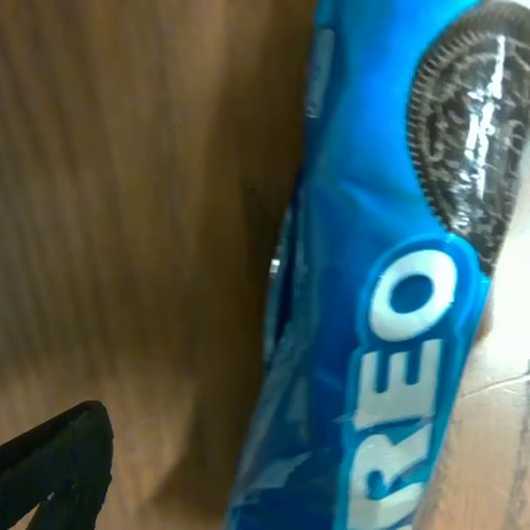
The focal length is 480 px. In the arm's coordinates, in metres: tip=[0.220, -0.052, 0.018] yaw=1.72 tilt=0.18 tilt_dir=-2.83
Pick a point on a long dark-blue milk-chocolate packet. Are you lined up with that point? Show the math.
Long dark-blue milk-chocolate packet: at (432, 66)
Where the gripper would land: (336, 438)
Offset right in the image ≈ 0.014 m
Offset up in the image ≈ 0.068 m
Image right, in the arm's axes = (cos(yaw), sin(yaw)) = (cos(1.72), sin(1.72)) = (-0.149, 0.989)
Image up, in the arm's axes = (-sin(yaw), cos(yaw)) = (-0.989, -0.149)
Move = offset right × image right + offset up × image up = 0.014 × (-0.149, 0.989) + 0.068 × (-0.989, -0.149) = (-0.069, 0.004) m
New position = tip + move = (0.220, -0.052) + (-0.069, 0.004) = (0.151, -0.048) m
Length of the move = √((-0.069)² + 0.004²) = 0.069 m
Lined up (within 0.02 m)? 0.069 ≥ 0.02, so no
